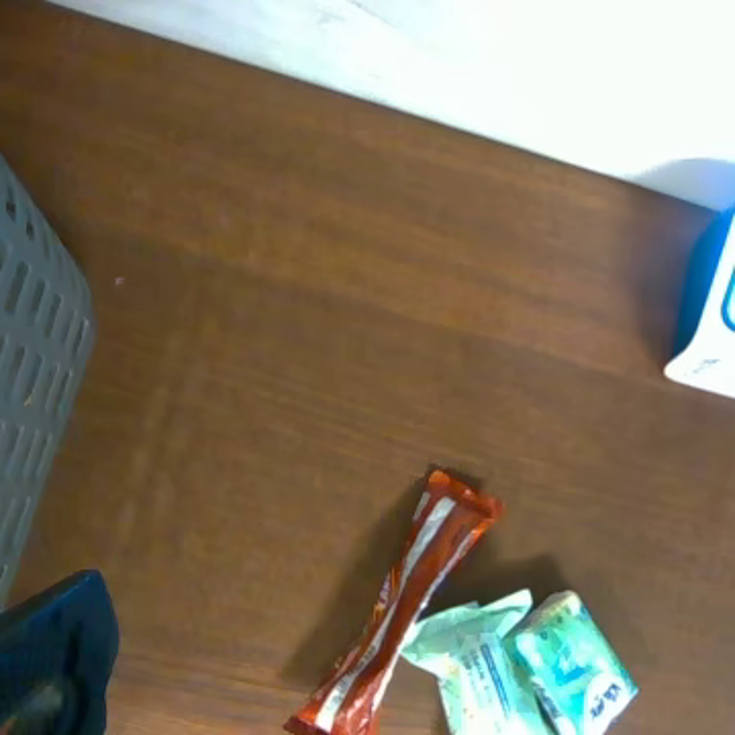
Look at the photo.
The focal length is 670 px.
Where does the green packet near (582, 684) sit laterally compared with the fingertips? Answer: The lateral shift required before the jaws line up with the green packet near (582, 684) is 81 millimeters to the right.
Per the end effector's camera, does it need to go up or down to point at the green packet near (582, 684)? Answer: Pointing the TCP at the green packet near (582, 684) means moving it in the image down.
